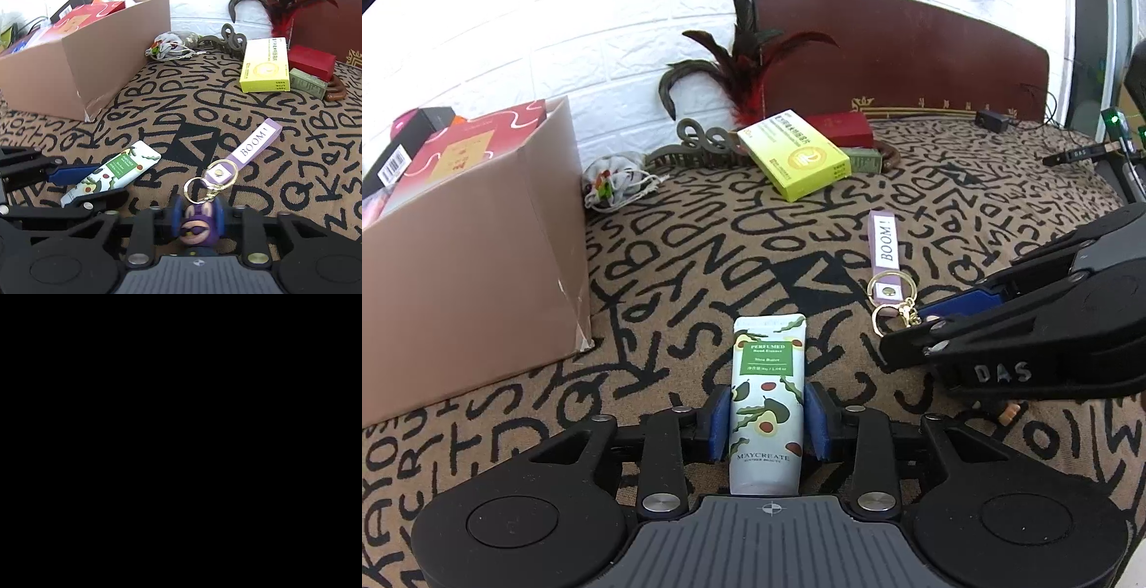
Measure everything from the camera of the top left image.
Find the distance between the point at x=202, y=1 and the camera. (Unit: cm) Around 41 cm.
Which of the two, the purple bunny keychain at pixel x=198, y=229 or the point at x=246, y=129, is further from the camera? It's the point at x=246, y=129.
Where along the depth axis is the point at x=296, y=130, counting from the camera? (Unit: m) The camera is 0.21 m from the point at x=296, y=130.
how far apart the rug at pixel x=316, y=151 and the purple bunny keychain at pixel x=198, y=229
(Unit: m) That's roughly 0.16 m.
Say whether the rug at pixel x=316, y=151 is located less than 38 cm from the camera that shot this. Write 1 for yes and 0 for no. 1
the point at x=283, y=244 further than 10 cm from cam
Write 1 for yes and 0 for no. 0
